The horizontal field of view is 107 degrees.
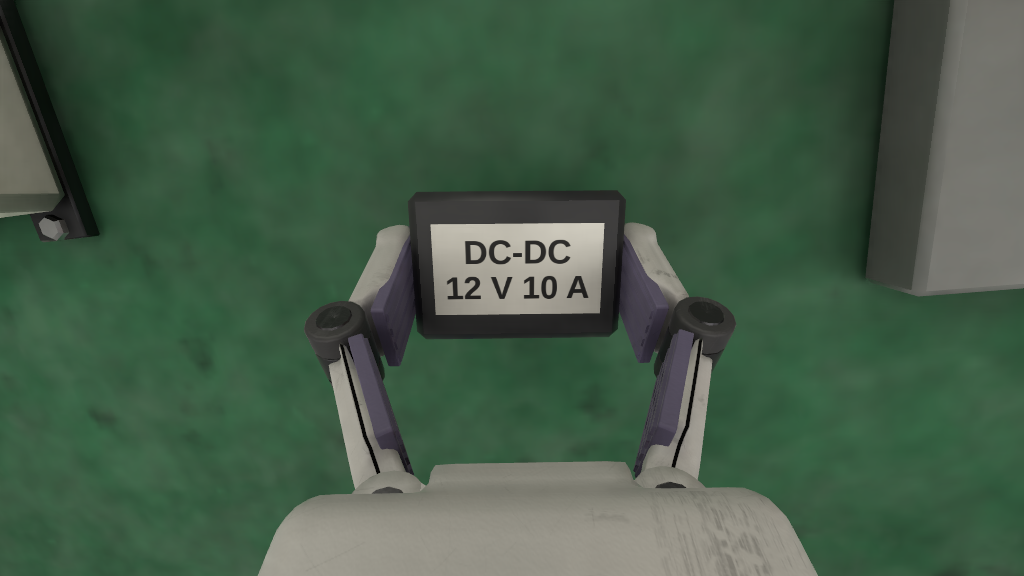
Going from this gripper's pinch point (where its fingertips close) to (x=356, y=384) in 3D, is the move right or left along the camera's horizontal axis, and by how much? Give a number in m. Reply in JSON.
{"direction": "left", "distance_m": 0.036}

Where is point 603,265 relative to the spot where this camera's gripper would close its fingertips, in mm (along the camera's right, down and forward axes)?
(28, 0, -11)

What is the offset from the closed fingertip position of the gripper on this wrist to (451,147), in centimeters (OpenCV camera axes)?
(-3.2, -6.2, 5.2)

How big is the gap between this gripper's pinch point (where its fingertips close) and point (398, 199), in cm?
9.4

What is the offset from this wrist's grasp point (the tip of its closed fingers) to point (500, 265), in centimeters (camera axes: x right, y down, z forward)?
(-0.5, 0.0, -1.2)

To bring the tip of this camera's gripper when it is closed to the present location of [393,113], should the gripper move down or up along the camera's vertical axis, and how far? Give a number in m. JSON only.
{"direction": "up", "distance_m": 0.078}

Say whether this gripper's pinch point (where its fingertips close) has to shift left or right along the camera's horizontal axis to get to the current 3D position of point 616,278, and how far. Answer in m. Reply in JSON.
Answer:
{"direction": "right", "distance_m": 0.033}

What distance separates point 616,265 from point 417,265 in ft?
0.214

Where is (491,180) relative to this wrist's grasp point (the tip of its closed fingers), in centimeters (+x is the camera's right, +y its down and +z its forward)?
(-1.2, -4.6, 5.5)

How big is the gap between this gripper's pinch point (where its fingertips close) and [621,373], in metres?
0.108

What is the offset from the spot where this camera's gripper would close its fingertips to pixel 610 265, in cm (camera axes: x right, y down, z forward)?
(3.1, 0.0, -1.1)

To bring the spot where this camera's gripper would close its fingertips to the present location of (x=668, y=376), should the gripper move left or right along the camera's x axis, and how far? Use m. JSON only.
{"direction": "right", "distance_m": 0.033}

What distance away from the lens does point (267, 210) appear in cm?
20.5

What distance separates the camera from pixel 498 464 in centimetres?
6.1

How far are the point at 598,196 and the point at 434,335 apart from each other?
7.1 cm

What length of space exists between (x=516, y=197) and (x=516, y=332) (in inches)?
1.76

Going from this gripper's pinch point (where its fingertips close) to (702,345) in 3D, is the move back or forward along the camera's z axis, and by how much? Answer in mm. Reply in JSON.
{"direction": "back", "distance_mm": 44}

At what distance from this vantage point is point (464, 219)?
0.121 m

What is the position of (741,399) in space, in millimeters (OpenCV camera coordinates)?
(124, 60, 207)

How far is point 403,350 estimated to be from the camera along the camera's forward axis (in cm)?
11.8
